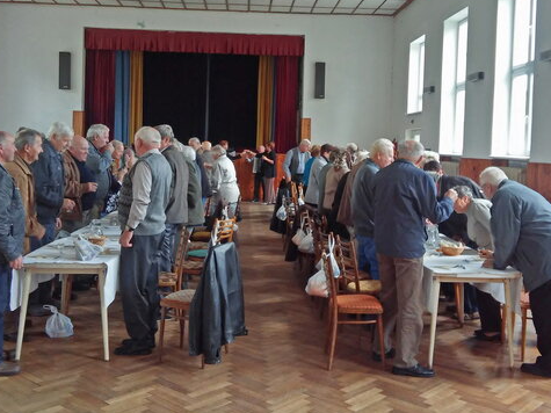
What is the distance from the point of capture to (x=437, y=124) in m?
11.0

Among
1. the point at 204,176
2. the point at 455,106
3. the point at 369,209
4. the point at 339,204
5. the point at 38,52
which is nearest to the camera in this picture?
the point at 369,209

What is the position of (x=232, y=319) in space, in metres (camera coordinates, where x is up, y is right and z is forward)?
(-0.80, -0.30, 4.21)

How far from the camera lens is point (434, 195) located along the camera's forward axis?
155 inches

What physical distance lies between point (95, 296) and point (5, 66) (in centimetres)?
1013

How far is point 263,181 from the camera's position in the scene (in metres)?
14.5

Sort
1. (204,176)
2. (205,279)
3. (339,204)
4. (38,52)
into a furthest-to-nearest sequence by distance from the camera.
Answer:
(38,52) > (204,176) > (339,204) > (205,279)

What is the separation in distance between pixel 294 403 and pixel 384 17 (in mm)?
12361

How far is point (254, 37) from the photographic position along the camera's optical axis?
552 inches

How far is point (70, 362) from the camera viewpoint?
161 inches

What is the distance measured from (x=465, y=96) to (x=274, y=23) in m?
6.11

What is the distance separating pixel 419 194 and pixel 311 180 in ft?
14.3

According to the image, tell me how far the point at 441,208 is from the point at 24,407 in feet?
9.27

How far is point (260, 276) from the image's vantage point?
690cm

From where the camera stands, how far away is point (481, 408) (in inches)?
138

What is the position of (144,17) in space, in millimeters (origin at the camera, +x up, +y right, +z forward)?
(4470, -3109, 13781)

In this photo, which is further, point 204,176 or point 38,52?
point 38,52

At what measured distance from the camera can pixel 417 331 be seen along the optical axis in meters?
3.99

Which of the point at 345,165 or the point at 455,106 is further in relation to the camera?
the point at 455,106

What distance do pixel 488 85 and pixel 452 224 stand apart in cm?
414

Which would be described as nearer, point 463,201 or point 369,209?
point 463,201

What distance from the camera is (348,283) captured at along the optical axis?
4653 millimetres

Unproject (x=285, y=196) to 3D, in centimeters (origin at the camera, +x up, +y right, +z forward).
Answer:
(15, 16, 914)
